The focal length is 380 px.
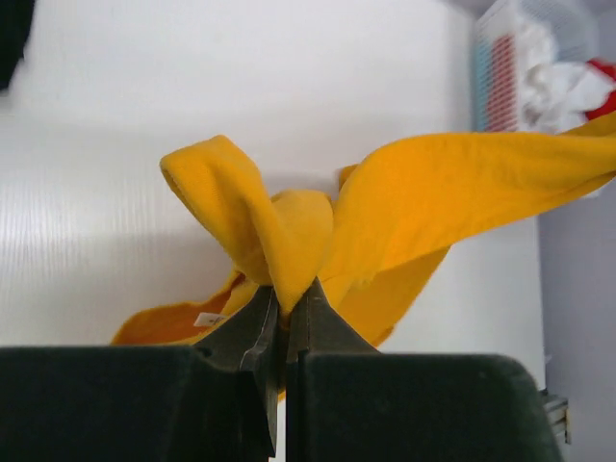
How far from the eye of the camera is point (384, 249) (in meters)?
0.248

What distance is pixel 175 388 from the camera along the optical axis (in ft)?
0.105

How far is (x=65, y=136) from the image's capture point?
1.127ft

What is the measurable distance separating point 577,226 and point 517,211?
55.1 centimetres

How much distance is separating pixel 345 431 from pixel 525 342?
0.806 m

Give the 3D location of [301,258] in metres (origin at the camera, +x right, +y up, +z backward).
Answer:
(-0.003, -0.008, -0.134)

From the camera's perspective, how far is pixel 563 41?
2.365 ft

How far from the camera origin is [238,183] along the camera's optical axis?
13.6cm

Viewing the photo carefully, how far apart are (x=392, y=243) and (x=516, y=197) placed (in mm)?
126

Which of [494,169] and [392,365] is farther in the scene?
[494,169]

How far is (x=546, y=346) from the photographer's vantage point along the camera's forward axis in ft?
2.564

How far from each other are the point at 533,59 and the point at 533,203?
1.216 ft

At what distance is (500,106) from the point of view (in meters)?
0.595

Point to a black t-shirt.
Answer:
(12, 29)

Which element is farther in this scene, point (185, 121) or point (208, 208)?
point (185, 121)

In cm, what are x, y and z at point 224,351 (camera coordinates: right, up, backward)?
(-1.7, -2.3, -7.5)

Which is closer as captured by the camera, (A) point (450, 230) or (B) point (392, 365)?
(B) point (392, 365)

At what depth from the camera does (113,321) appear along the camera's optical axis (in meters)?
0.354
